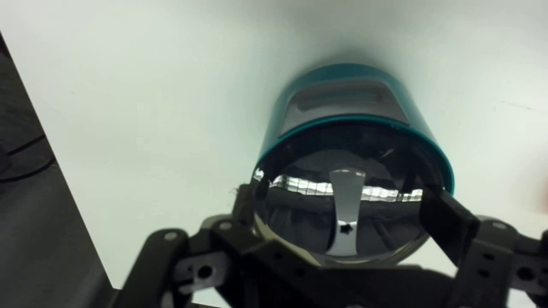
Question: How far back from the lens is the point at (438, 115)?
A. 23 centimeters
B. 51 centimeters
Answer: A

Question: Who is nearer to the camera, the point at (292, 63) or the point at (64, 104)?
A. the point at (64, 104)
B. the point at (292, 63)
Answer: B

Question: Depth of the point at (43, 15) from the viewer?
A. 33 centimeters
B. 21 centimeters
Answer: B

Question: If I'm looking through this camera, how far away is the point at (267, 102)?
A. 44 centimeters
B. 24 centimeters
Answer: B

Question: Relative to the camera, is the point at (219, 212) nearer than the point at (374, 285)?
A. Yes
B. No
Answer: B

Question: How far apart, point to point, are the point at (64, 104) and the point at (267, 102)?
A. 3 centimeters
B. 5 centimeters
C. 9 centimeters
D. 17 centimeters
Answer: D

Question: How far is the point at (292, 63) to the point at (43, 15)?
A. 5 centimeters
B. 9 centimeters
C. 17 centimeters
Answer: C

